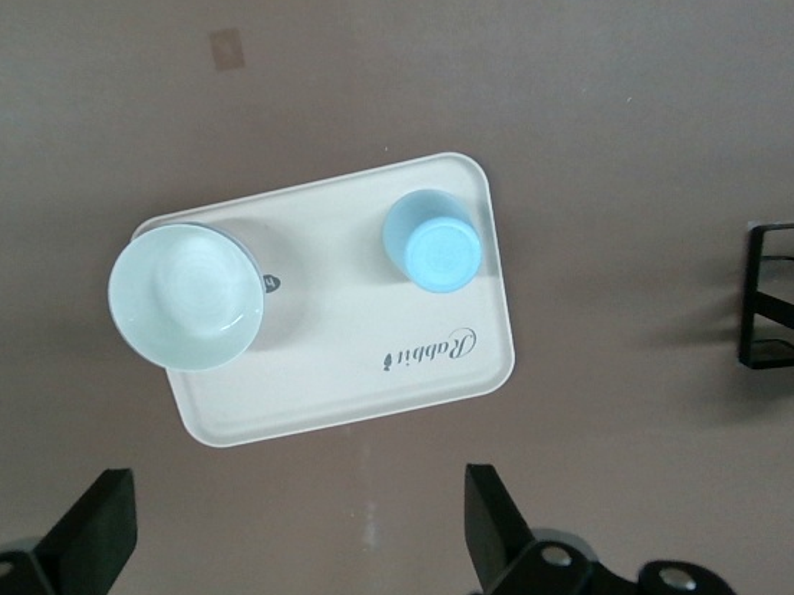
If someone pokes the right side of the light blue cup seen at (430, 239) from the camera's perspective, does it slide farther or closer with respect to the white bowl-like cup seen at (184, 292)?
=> closer
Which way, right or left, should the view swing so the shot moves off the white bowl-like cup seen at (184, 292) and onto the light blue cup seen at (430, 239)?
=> right
